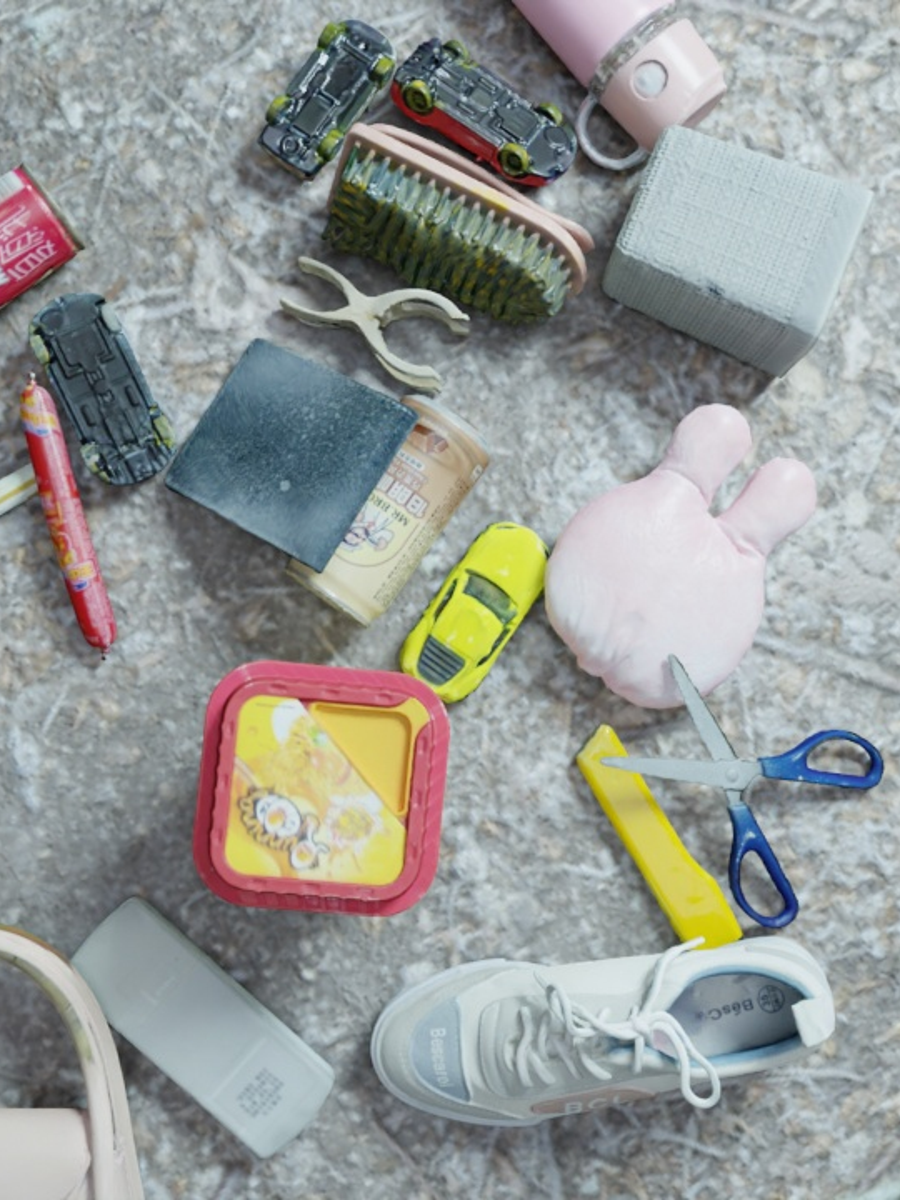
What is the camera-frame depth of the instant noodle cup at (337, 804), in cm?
76.2
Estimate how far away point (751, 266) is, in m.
0.771
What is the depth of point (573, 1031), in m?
0.734
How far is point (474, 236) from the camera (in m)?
0.787
